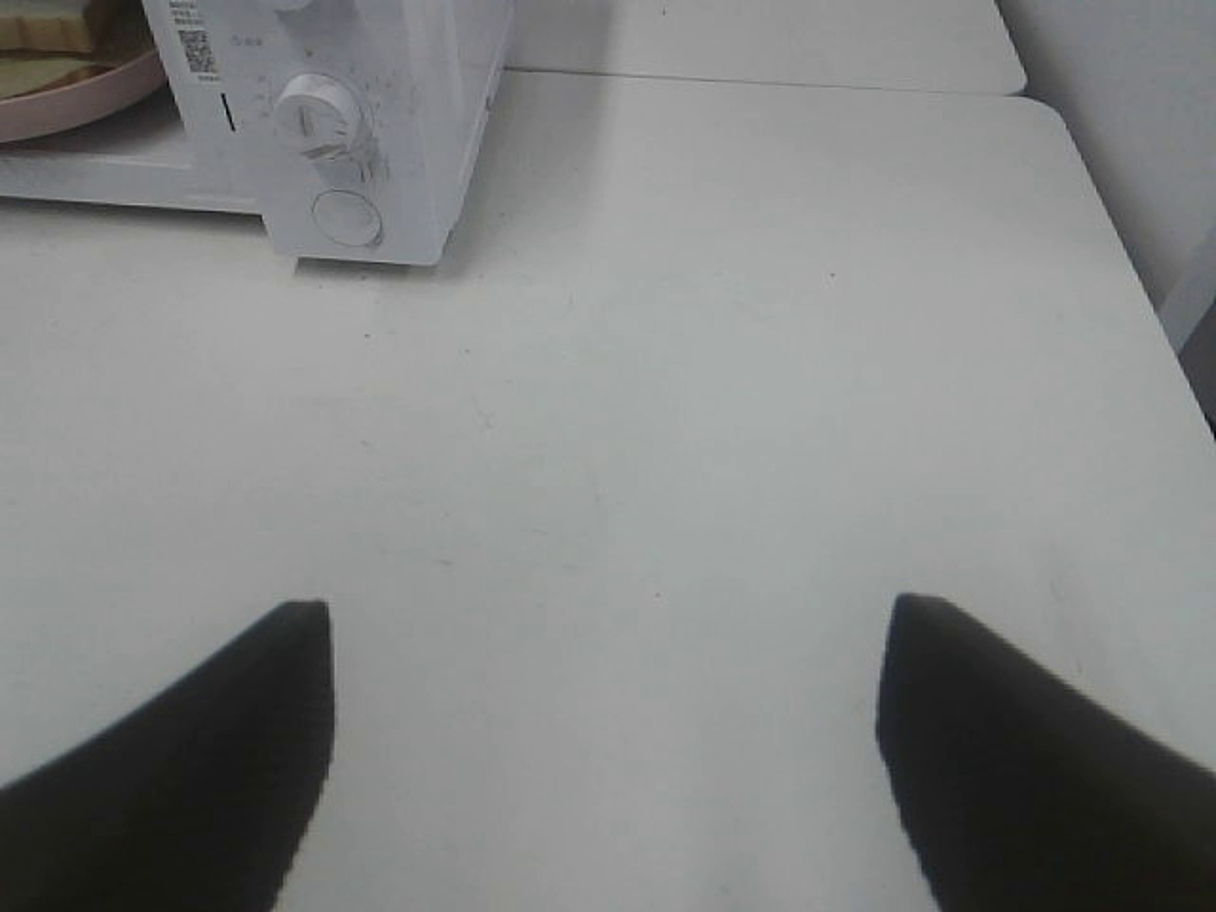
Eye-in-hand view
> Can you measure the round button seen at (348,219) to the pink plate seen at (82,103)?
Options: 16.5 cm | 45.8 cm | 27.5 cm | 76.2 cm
16.5 cm
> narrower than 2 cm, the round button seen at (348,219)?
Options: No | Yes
No
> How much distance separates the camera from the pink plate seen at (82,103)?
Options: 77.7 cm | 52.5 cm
52.5 cm
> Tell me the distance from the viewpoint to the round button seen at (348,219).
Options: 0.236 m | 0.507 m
0.507 m
